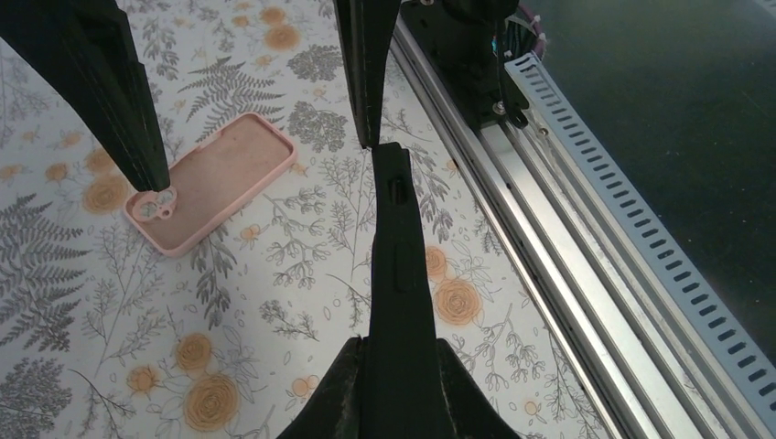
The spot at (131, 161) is 21 cm above the work surface.
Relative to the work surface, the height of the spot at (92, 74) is 24 cm.
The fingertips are 22 cm off the work surface.
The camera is 32 cm above the work surface.
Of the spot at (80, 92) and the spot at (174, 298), the spot at (80, 92) is higher.
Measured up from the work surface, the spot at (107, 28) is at 23 cm.
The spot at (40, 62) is 24 cm above the work surface.
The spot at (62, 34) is 25 cm above the work surface.
